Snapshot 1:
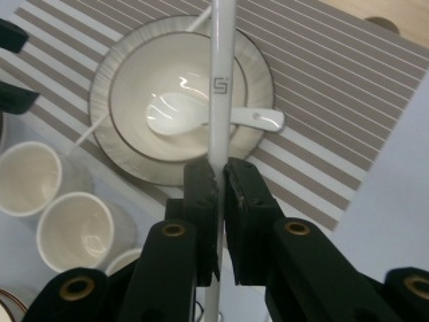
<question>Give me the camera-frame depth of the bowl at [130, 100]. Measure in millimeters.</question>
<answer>~260 millimetres</answer>
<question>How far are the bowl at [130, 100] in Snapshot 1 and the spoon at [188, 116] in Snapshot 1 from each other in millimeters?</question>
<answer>~55 millimetres</answer>
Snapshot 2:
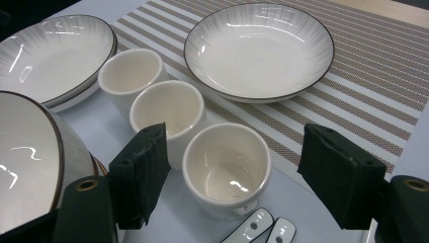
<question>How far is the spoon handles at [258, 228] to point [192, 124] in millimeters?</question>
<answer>~101 millimetres</answer>
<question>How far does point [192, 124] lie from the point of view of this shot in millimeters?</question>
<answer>~171 millimetres</answer>
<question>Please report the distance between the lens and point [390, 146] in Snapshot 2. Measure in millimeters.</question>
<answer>~218 millimetres</answer>
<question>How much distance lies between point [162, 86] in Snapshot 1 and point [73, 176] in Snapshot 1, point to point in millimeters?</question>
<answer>~120 millimetres</answer>
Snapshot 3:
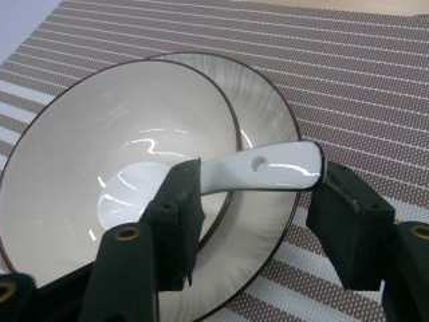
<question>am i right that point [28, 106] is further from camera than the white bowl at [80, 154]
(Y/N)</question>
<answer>Y</answer>
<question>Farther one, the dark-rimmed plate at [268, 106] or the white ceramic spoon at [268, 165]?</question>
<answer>The dark-rimmed plate</answer>
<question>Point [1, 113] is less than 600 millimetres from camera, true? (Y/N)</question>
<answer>Y</answer>
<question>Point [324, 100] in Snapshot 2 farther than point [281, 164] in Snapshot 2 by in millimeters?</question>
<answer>~37 millimetres</answer>
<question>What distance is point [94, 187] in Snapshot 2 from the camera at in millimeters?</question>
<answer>~63 millimetres</answer>
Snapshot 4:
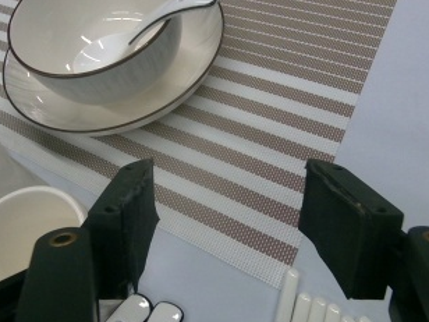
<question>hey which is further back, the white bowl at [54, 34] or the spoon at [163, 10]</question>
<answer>The white bowl</answer>
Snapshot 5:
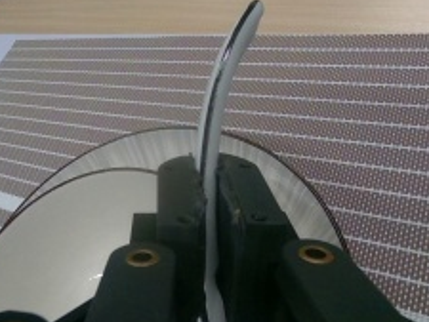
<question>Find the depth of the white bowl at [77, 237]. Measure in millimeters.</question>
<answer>~169 millimetres</answer>
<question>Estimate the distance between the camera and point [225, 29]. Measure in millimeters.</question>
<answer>~334 millimetres</answer>
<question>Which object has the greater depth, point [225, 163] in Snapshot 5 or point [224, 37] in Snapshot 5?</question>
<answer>Point [224, 37] in Snapshot 5</answer>
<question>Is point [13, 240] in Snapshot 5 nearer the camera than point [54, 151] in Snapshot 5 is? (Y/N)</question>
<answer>Y</answer>
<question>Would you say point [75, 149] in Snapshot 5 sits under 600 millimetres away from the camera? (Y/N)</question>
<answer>Y</answer>
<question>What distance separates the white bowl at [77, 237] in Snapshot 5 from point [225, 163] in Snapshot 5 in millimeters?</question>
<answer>~85 millimetres</answer>
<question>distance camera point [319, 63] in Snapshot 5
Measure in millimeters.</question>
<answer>~255 millimetres</answer>
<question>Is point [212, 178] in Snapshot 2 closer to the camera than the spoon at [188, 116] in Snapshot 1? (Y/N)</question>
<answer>Y</answer>
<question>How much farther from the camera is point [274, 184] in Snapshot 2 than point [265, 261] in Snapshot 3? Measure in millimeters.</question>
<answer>77 millimetres</answer>
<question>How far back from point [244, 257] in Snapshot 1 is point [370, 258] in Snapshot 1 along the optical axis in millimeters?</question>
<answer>~194 millimetres</answer>
